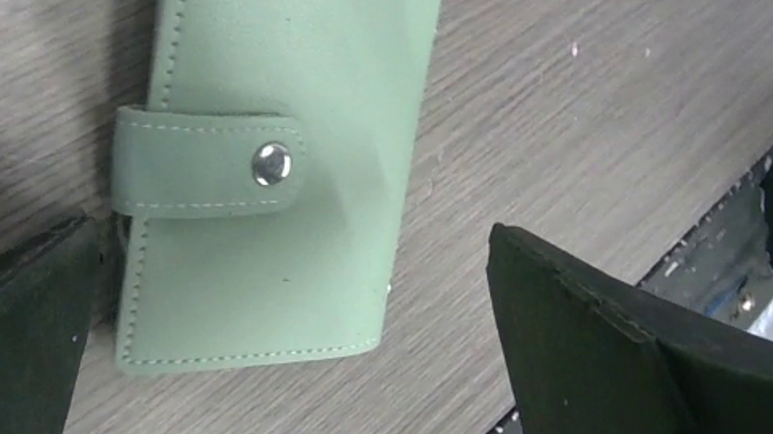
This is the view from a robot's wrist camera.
Q1. For a 5 cm opening, is the strap narrow enough? (Y/N)
A1. Y

Q2. Longest side of the strap — how long (cm)? Answer in a sentence.
A2. Physically, the strap is about 4.3 cm in length.

Q3. What is the direct line distance between the strap @ (x=206, y=166) and the sage-green folding card holder @ (x=262, y=150) (cm)? Answer in a sentence.
A3. Measured point to point, the strap @ (x=206, y=166) and the sage-green folding card holder @ (x=262, y=150) are 1.3 cm apart.

